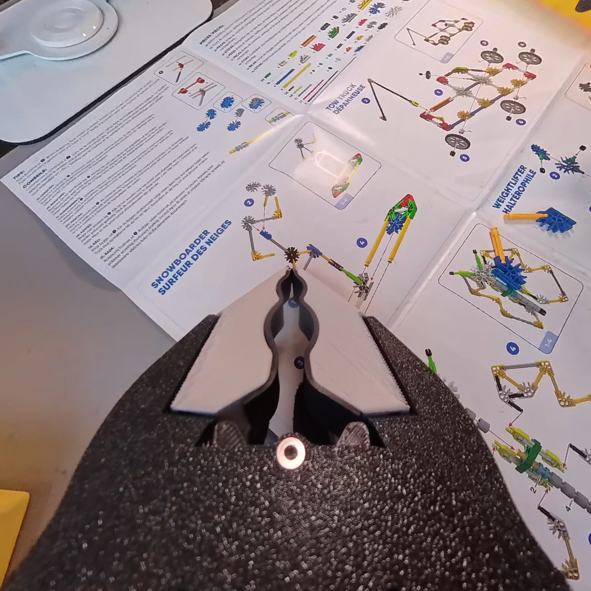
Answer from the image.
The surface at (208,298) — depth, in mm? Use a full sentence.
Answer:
Looking through the camera, the surface at (208,298) is about 154 mm away.
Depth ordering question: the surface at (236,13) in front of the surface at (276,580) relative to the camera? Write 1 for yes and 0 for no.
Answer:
0
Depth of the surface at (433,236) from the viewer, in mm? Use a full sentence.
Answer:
Relative to the camera, the surface at (433,236) sits at a depth of 163 mm.
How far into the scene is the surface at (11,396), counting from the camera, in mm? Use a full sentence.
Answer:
The distance between the lens and the surface at (11,396) is 139 mm.
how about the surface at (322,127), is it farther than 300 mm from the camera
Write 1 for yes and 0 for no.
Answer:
0
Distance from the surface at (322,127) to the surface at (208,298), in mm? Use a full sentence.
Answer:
A string stretched from the surface at (208,298) to the surface at (322,127) would measure 156 mm.
